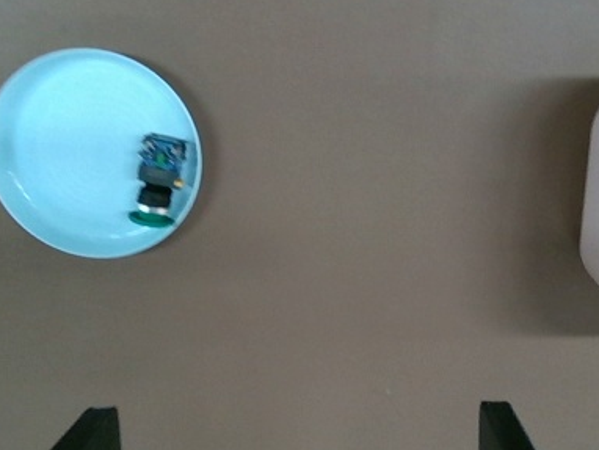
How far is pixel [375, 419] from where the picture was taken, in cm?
63 centimeters
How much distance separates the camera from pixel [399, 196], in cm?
56 centimeters
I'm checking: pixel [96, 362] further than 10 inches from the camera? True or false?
true
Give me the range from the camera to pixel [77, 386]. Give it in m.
0.62 meters
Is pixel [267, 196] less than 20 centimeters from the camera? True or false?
false
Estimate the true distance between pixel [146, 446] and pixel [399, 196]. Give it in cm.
36 centimeters
